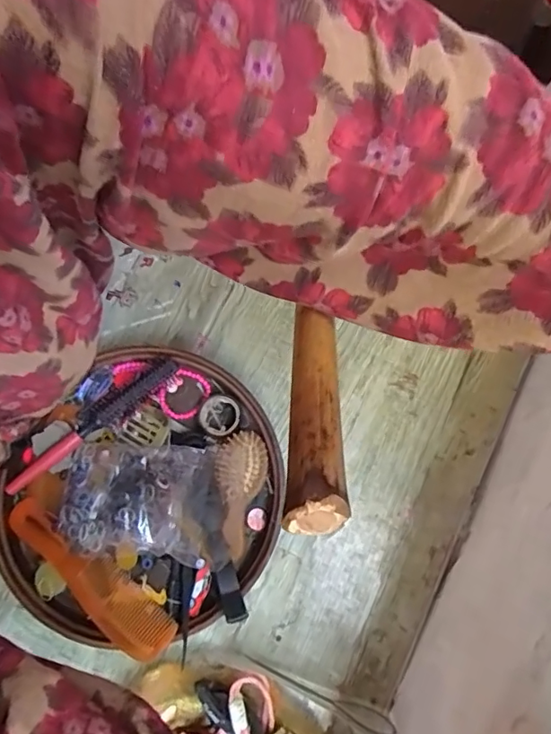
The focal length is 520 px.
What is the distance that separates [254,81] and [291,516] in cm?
15.9

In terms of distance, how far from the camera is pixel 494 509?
0.554 meters

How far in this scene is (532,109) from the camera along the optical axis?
7.59 inches

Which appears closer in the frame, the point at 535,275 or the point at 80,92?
the point at 80,92

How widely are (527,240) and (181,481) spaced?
38.6 cm

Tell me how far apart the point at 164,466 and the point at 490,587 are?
1.088 feet

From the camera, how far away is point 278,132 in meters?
0.177

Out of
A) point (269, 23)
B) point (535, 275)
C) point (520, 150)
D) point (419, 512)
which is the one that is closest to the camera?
point (269, 23)

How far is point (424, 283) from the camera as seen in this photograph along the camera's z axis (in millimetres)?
273

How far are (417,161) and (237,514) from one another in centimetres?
42.6

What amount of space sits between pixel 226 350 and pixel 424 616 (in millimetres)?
369

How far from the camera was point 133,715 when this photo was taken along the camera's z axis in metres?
0.286

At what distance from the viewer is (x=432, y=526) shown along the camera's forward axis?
1.930 ft

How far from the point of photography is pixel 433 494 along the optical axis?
23.55 inches

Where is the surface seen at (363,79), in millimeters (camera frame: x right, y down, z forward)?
(31, -99, 179)

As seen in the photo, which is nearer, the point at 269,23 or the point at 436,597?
the point at 269,23

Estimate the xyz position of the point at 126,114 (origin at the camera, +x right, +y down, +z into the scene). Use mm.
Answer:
(-47, -79, 161)

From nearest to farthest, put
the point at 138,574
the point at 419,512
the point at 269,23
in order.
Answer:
the point at 269,23
the point at 138,574
the point at 419,512

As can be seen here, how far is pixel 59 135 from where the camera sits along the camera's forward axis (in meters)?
0.173

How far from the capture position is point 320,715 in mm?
538

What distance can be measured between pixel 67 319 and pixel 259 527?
1.086 ft

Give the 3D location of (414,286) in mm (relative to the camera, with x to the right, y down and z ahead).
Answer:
(74, -43, 276)

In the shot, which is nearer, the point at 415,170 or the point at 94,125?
the point at 94,125
